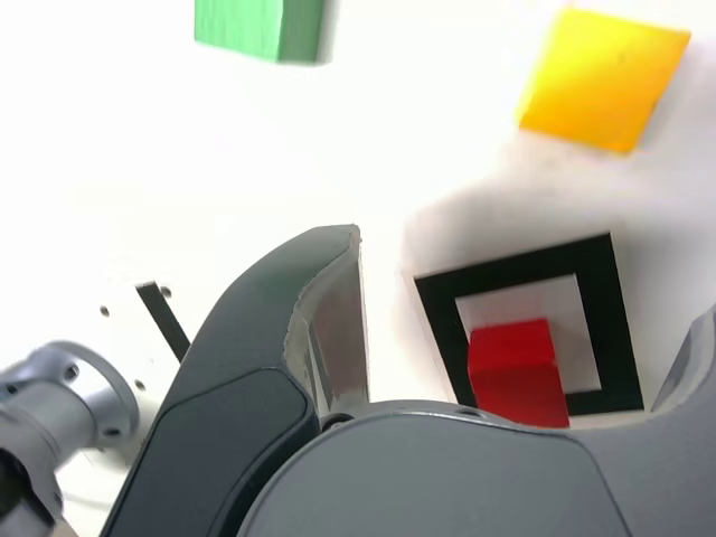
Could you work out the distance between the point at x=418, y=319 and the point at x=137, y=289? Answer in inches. They're about 7.7in apart.
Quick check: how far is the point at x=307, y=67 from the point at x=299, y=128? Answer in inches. I get 1.1in.
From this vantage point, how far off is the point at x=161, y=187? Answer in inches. Maybe 10.3in.
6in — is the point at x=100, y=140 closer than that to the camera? no
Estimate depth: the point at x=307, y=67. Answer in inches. The point at x=307, y=67 sits about 8.2in away.
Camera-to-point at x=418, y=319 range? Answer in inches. 9.8in.
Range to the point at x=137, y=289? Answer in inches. The point at x=137, y=289 sits about 11.9in away.
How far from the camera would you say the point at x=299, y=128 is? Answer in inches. Close to 8.8in.
